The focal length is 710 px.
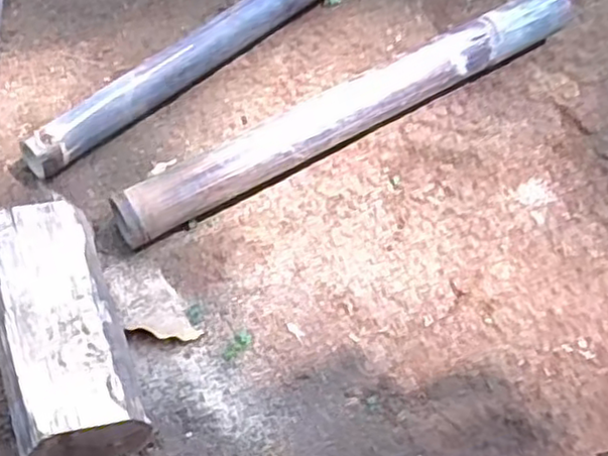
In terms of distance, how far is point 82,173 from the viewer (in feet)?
3.021

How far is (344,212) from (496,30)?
32.7 cm

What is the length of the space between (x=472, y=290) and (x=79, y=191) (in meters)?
0.504

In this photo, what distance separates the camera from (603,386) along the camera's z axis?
910 mm

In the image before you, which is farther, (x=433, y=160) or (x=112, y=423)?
(x=433, y=160)

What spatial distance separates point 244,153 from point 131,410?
1.241ft

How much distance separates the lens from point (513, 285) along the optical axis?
962 millimetres

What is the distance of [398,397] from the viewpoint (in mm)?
849

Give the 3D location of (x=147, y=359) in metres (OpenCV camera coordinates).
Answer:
(-0.180, 0.151, 0.799)

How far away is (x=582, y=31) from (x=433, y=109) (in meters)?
0.263

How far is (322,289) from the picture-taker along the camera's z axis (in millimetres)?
898

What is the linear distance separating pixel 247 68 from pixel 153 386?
1.647 ft

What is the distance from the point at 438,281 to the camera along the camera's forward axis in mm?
943

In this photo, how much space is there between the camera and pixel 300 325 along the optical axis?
34.07 inches

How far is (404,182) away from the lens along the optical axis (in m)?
1.007

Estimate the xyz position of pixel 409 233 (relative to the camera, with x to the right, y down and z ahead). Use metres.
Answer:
(0.122, 0.010, 0.966)

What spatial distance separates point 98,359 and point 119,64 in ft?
1.764

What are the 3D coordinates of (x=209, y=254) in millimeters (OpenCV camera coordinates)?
(-122, 34, 896)

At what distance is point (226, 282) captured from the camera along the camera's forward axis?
87.7 centimetres

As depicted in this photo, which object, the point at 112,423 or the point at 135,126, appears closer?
the point at 112,423
